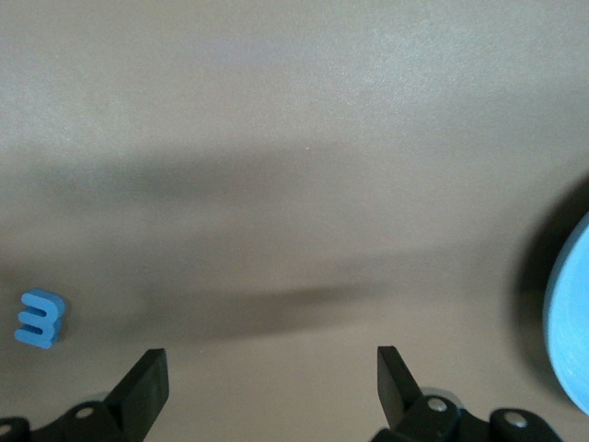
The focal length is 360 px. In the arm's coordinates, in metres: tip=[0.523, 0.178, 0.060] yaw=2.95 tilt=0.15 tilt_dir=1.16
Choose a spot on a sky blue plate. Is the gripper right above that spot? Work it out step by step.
Sky blue plate: pixel (567, 294)
Spot straight below the gripper: (281, 290)
Offset right in the image ≈ 0.172 m
Offset up in the image ≈ 0.003 m
Image right, in the arm's axes = (cos(yaw), sin(yaw)) = (cos(2.95), sin(2.95)) = (-0.982, 0.190)
Image up, in the arm's axes = (-sin(yaw), cos(yaw)) = (-0.190, -0.982)
Move = offset right · image right + offset up · image up = 0.172 · (-0.982, 0.190) + 0.003 · (-0.190, -0.982) = (-0.169, 0.030) m
Target = tip + move = (0.523, 0.178) + (-0.169, 0.030) = (0.354, 0.208) m
Distance to move = √((-0.169)² + 0.030²) = 0.172 m
Lined up (within 0.02 m)? 0.172 ≥ 0.02, so no
